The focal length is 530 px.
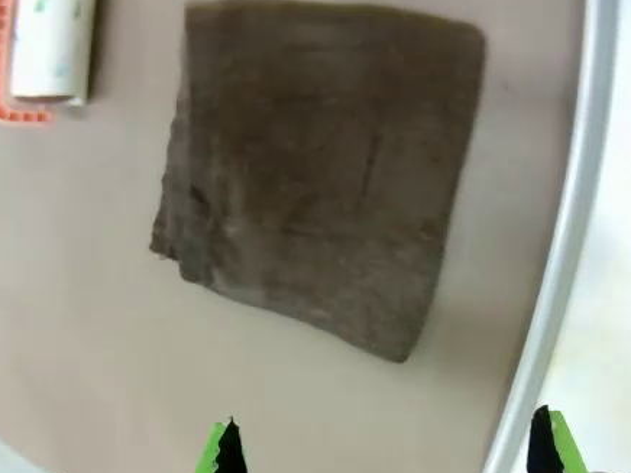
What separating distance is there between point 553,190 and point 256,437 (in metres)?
0.224

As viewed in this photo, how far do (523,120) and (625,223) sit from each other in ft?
0.217

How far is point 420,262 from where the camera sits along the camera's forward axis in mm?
244

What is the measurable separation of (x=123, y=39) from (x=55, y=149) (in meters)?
0.097

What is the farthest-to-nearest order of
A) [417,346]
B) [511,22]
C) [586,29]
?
1. [417,346]
2. [511,22]
3. [586,29]

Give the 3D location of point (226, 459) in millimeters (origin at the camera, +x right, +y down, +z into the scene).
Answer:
(-19, 49, 109)

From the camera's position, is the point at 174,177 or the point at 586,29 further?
the point at 174,177

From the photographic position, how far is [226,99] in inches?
10.68

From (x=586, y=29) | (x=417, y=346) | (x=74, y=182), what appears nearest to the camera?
(x=586, y=29)

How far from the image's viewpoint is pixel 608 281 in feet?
0.719

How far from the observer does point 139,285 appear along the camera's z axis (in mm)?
327

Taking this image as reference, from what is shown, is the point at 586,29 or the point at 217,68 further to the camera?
the point at 217,68

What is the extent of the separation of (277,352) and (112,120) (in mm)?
178

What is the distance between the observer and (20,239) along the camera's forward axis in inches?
14.64

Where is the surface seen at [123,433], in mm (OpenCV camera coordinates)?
(-144, 148, 362)

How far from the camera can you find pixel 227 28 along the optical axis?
26.3cm

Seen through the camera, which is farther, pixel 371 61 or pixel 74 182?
pixel 74 182

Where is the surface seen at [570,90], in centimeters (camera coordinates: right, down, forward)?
(11.5, -6.7, 21.3)

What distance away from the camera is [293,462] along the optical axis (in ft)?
0.996

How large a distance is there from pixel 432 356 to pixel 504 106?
0.417 ft

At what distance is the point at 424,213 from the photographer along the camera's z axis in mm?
241

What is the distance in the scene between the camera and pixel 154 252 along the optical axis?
0.318 meters

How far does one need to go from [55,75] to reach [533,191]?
26.4cm
